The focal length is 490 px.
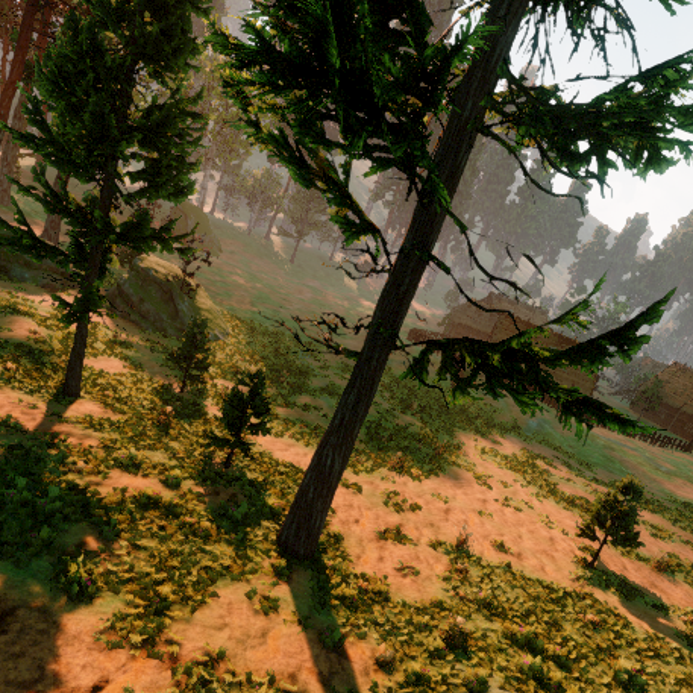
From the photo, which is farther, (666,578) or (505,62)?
(666,578)

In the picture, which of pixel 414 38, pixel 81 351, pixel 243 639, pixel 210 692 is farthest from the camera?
pixel 81 351

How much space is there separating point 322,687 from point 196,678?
7.43 ft

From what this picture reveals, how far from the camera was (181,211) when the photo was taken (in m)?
64.4

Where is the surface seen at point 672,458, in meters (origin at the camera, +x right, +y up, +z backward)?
(29.44, -10.28, -42.95)

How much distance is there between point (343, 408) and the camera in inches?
429

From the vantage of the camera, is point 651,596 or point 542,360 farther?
point 651,596

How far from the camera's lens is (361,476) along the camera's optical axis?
18852 mm

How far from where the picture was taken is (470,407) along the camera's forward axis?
36.4 meters

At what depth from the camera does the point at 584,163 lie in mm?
10812

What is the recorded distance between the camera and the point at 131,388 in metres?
19.4

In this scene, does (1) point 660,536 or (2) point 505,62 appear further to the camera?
(1) point 660,536

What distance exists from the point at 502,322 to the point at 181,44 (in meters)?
50.5

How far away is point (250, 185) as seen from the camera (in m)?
77.1

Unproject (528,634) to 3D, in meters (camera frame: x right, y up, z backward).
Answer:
(4.36, -6.92, -10.98)

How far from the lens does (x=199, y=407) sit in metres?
20.5

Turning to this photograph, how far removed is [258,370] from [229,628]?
7305 mm

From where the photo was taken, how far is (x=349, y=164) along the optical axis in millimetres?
11948

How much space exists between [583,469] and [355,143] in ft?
105

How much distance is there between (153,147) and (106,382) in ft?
30.1

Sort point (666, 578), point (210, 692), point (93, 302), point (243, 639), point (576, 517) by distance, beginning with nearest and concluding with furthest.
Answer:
point (210, 692)
point (243, 639)
point (93, 302)
point (666, 578)
point (576, 517)

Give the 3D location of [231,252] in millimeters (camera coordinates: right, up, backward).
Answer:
(-15979, 12668, -68940)

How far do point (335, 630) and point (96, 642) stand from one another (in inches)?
169
